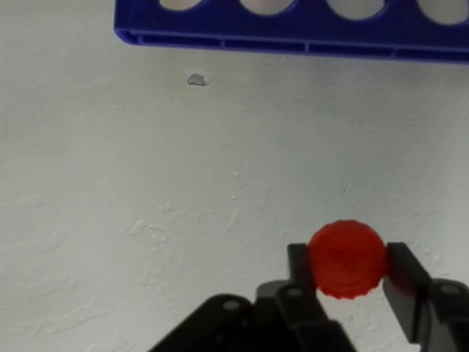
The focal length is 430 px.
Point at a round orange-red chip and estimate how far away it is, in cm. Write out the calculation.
Location: (346, 246)
Edges: (338, 221), (358, 295)
Size in pixels = √((358 − 338)² + (295 − 221)²) = 77 px
Physical size ≈ 2.8 cm
Distance = focal length × physical size / size in pixels = 430 × 2.8 / 77 = 15.6 cm
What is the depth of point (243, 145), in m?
0.32
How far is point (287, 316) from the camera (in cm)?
11.5
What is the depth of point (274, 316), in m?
0.12
